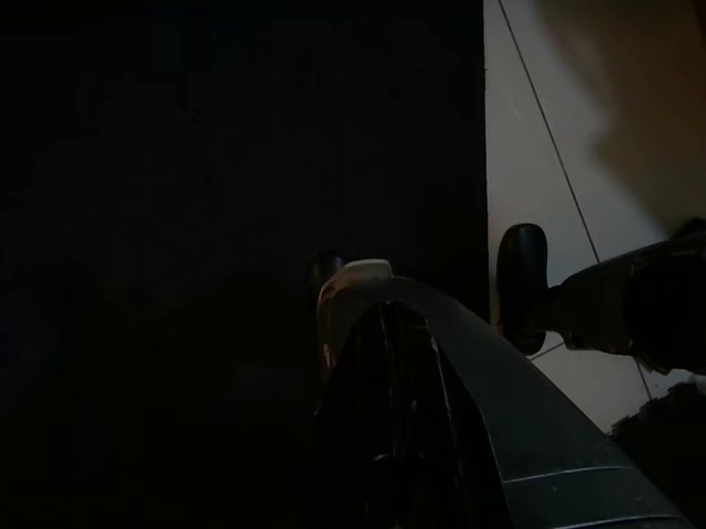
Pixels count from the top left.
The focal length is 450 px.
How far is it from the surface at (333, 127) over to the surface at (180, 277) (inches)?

11.0

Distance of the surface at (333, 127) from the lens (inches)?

23.7

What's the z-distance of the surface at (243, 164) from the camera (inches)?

22.8

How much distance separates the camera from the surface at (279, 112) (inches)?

23.1

